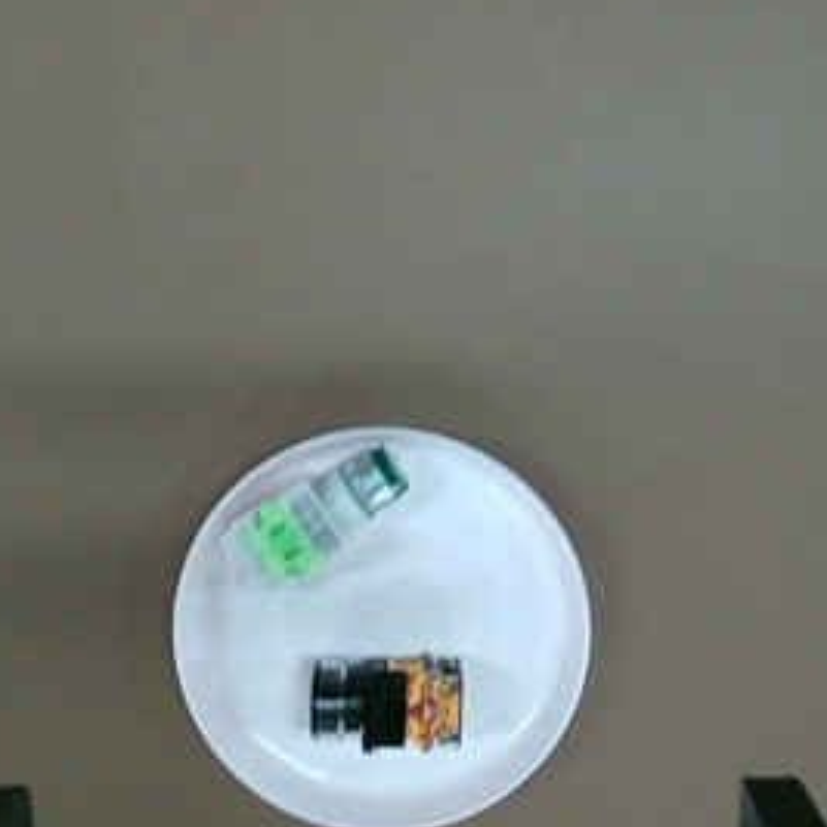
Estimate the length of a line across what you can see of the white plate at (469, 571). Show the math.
Physical size ≈ 18.2 cm
Edge pixels: (175, 630), (586, 630)
Size in the image = 586 - 175 = 411 px
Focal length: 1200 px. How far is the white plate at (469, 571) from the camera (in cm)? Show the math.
Depth = focal length × physical size / size in the image = 1200 × 18.2 / 411 = 53.1 cm
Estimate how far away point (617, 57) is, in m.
0.520
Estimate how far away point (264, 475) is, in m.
0.520
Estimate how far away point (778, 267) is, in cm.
52.9
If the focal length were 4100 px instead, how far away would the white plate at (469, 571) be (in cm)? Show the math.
Depth = focal length × physical size / size in the image = 4100 × 18.2 / 411 = 181.6 cm
